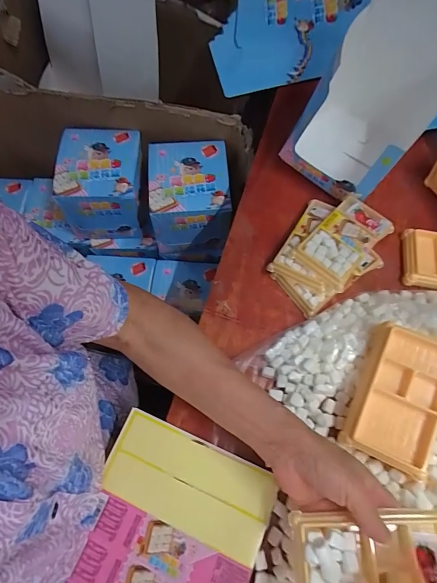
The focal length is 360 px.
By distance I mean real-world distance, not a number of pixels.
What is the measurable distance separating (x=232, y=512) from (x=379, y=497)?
14.1 cm

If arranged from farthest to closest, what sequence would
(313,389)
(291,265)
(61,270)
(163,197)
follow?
(163,197) > (291,265) > (313,389) > (61,270)

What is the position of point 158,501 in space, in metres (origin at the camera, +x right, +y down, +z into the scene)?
(-0.061, 0.214, 0.362)

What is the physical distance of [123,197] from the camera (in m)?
0.647

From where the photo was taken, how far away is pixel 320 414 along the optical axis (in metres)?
0.391

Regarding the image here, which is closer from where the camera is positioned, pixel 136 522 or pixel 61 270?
pixel 61 270

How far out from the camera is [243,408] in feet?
1.067

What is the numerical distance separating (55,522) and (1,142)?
712 millimetres

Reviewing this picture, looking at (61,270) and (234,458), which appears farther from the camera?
(234,458)

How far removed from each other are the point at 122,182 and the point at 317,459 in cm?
54.9

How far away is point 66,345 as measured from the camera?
1.051 ft

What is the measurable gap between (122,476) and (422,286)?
17.03 inches

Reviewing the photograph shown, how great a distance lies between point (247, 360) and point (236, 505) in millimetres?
147

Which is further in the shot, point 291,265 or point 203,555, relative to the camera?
point 291,265

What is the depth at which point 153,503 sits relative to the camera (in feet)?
1.185

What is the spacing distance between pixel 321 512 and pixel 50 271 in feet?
1.007

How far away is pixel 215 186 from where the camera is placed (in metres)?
0.631

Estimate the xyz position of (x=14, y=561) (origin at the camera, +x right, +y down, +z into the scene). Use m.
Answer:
(-0.148, 0.197, 0.259)

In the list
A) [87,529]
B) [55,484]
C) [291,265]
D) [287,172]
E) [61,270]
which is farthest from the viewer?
[287,172]

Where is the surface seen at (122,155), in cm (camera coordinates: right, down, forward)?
(-18.3, -25.9, 67.8)

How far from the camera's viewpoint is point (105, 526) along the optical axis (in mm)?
358

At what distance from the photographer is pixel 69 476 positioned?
12.24 inches

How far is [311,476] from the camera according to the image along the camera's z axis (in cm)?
29.8
